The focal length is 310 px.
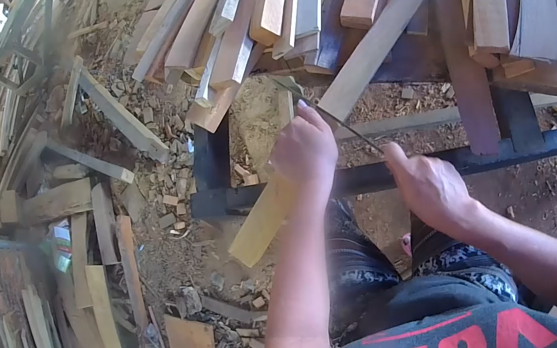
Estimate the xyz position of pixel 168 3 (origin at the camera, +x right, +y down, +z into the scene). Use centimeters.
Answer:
(-27.9, -38.5, 60.8)

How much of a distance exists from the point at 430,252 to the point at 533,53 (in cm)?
40.0

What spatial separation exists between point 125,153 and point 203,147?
1289 millimetres

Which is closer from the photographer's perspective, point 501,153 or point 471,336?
point 471,336

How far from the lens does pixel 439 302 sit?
13.70 inches

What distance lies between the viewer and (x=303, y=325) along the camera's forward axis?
1.086 feet

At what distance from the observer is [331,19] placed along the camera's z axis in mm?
449

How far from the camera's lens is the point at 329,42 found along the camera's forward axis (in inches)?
17.48

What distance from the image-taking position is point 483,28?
0.296 metres

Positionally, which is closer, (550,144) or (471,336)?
(471,336)

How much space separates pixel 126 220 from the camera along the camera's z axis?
1.482m

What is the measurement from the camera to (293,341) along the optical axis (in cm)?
31.5

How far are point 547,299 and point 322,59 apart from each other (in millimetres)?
455

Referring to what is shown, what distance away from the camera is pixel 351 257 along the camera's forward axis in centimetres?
57.2

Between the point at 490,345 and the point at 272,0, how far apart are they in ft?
1.748

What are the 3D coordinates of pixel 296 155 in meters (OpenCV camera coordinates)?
(0.023, -0.025, 0.406)

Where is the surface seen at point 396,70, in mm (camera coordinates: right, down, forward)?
(177, -161, 429)

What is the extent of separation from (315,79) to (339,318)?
0.429m

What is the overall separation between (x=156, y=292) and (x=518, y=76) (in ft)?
5.301

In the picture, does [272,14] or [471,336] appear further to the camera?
[272,14]

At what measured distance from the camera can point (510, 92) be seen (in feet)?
1.174
